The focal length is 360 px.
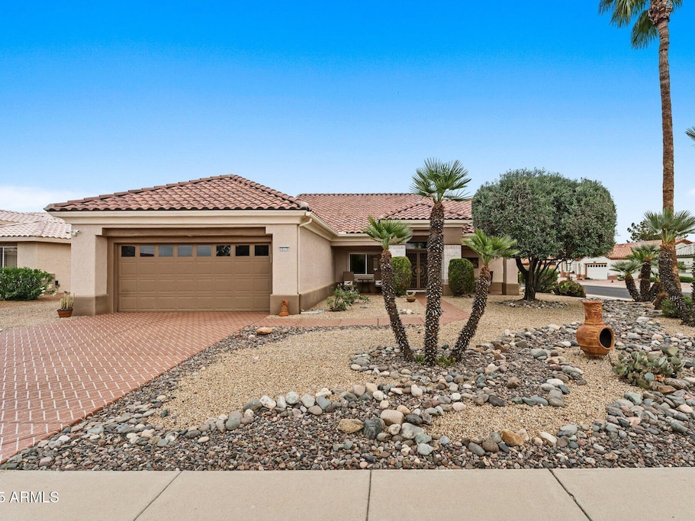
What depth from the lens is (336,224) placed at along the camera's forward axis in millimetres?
19398

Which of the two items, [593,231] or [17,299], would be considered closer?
[593,231]

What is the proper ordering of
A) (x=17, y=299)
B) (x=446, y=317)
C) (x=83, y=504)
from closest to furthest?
1. (x=83, y=504)
2. (x=446, y=317)
3. (x=17, y=299)

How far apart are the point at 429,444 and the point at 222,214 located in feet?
33.2

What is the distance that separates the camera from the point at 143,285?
12898 mm

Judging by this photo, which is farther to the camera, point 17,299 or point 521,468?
point 17,299

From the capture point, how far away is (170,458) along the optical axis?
3.48m

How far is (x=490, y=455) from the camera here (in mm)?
3386

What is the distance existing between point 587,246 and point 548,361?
8.36 m

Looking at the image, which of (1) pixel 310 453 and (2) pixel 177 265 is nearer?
(1) pixel 310 453

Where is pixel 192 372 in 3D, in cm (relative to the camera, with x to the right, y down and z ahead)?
(-248, 180, 593)

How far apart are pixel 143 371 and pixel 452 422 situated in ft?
16.3

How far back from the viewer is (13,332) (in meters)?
9.77

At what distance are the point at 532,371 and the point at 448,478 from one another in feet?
9.83

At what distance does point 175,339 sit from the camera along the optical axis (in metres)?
8.50

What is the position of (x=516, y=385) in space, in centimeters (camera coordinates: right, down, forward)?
(229, 169, 479)

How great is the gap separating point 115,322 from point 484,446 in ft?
36.0

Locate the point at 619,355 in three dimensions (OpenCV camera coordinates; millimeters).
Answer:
(4273, 1496, 5507)

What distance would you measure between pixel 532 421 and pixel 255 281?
10.4 metres

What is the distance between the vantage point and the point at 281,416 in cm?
420

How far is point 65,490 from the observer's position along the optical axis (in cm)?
299

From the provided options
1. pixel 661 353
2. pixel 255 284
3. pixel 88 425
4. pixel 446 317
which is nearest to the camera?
pixel 88 425

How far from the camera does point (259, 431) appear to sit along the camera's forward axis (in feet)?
12.8
